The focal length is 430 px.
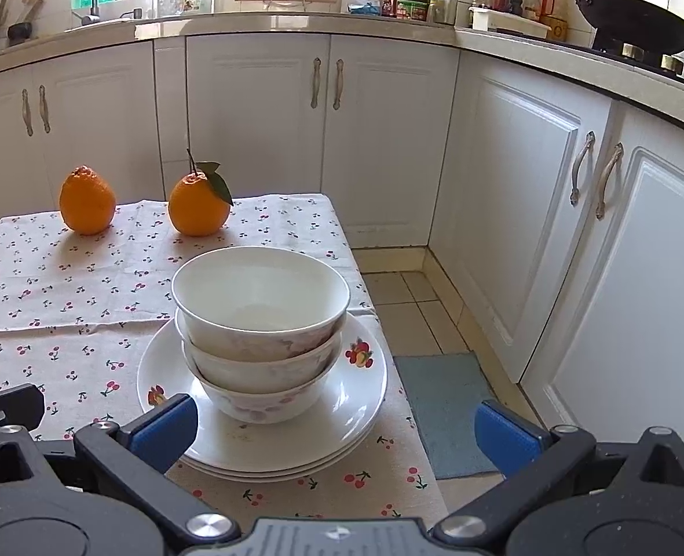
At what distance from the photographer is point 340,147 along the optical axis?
1221mm

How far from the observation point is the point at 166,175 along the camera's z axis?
45.57 inches

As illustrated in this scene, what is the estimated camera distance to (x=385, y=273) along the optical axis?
1500 millimetres

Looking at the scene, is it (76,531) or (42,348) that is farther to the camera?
(42,348)

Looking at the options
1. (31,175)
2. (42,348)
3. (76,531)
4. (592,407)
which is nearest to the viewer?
(76,531)

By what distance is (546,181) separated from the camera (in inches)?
31.79

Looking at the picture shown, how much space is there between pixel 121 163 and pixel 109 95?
0.21 metres

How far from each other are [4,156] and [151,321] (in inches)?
43.18

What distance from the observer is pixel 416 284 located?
1461 millimetres

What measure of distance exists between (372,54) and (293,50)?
21.6cm

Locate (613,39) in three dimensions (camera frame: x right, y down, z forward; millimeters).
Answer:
(606, -544, 718)

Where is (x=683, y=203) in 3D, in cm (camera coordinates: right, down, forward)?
(50.3, -11.7, 48.4)

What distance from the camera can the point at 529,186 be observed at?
2.874ft

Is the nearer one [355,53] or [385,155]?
[355,53]

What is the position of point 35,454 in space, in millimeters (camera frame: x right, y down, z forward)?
(-62, 35, 66)

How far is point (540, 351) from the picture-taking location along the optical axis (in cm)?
87.4

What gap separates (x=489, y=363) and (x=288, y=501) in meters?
0.94

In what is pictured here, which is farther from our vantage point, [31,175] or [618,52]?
[31,175]

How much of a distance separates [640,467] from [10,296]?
57.0cm

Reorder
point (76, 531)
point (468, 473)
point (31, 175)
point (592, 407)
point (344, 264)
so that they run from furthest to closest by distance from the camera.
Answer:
point (31, 175)
point (468, 473)
point (592, 407)
point (344, 264)
point (76, 531)

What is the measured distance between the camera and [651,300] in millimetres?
563

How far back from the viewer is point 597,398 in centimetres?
69.3

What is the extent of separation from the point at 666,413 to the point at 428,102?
101.6 centimetres
